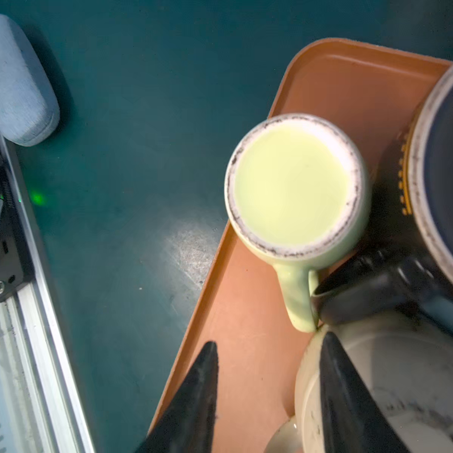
### After a quarter turn to the left, which edge would the cream mug at (298, 180) be closer to, the top or bottom?
top

### Is the cream mug at (298, 180) farther from the left or right edge of the photo?
left

### Would the right arm have the shorter reach to the tray at (363, 85), if arms stood at the photo's left and right edges?
yes

### Which side edge, right or left, could the tray at (363, 85) reach only after the longer sideways trip?
left

